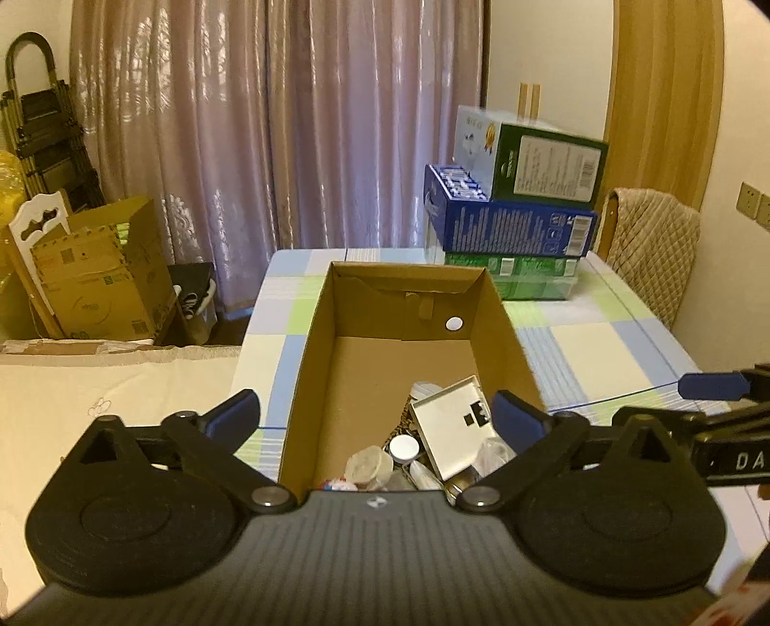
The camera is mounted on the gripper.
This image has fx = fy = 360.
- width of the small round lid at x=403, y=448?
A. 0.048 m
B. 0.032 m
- B
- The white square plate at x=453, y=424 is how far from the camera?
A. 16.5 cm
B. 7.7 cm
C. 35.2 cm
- C
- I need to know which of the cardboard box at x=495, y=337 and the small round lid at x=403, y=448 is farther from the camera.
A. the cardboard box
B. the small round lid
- A
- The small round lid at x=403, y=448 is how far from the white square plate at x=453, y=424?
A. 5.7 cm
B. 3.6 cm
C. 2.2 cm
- A
